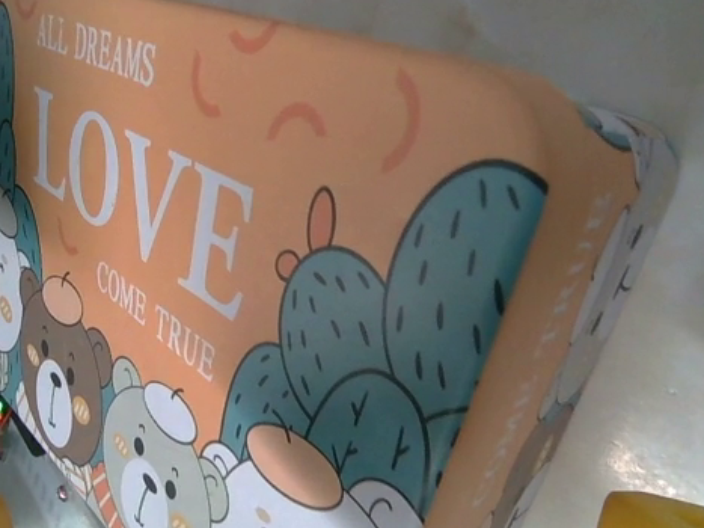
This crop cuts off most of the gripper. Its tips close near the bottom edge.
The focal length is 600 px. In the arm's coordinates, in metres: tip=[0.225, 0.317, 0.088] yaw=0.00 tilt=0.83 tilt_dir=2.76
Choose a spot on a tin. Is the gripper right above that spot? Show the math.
Tin: at (272, 308)
Spot straight below the gripper: (324, 513)
Offset right in the picture ≈ -0.011 m
Offset up in the picture ≈ 0.033 m
Picture right, in the arm's axes = (cos(yaw), sin(yaw)) = (cos(0.00), sin(0.00)) = (1.000, 0.000)
Picture up, in the arm's axes = (-sin(yaw), cos(yaw)) = (0.000, 1.000)
Move = offset right · picture right + offset up · picture up = -0.011 · (1.000, 0.000) + 0.033 · (0.000, 1.000) = (-0.011, 0.033) m
New position = tip + move = (0.225, 0.317) + (-0.011, 0.033) = (0.214, 0.350) m
Distance to move = √((-0.011)² + 0.033²) = 0.035 m
Lined up (within 0.02 m)? 0.035 ≥ 0.02, so no
